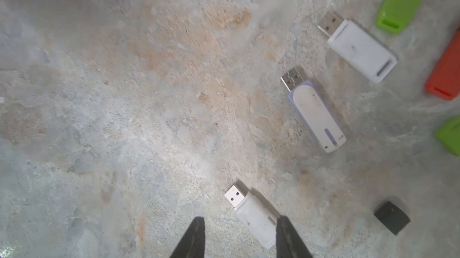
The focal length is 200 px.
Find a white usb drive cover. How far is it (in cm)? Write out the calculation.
Location: (307, 102)
Opposite edges: (301, 116), (323, 102)
Size in the image = √((323 − 301)² + (116 − 102)²) = 26 px
Actual size ≈ 1.7 cm
Depth = focal length × actual size / size in the image = 200 × 1.7 / 26 = 13.1 cm
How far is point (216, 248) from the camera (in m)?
0.169
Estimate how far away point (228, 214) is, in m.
0.167
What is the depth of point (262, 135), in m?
0.159
